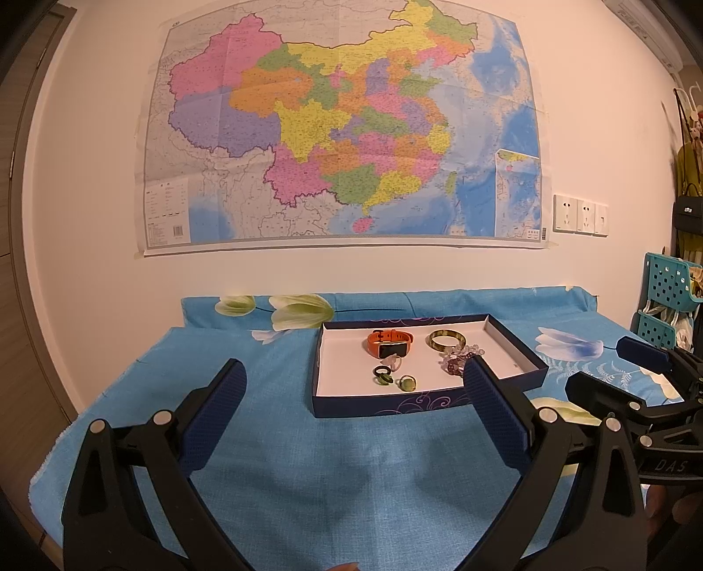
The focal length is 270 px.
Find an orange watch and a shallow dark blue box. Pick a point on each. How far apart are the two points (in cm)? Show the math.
Orange watch: at (384, 344), depth ≈ 37.1 cm
Shallow dark blue box: at (526, 361), depth ≈ 32.0 cm
Gap in the image plane ≈ 20.6 cm
Depth gap = 37.1 - 32.0 = 5.1 cm
Distance = √(gap in the image plane² + depth gap²) = √(20.6² + 5.1²) = 21.2 cm
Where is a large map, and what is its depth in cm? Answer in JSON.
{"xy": [303, 120], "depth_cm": 43.3}
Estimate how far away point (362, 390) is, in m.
0.312
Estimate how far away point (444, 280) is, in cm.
52.9
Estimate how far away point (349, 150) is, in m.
0.452
